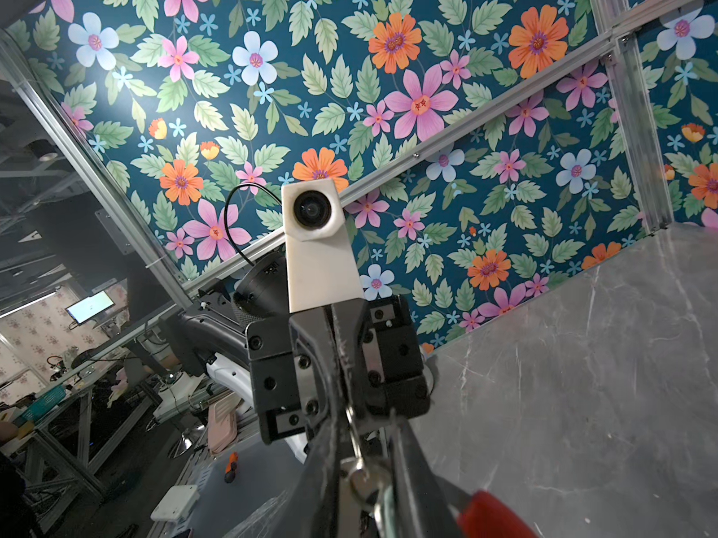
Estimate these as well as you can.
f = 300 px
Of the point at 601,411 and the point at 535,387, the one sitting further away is the point at 535,387.
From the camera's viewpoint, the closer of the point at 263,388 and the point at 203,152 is the point at 263,388.
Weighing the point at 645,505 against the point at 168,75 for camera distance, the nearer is the point at 645,505.
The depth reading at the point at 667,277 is 52.8 centimetres.
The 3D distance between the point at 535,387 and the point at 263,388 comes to 48.3 centimetres.
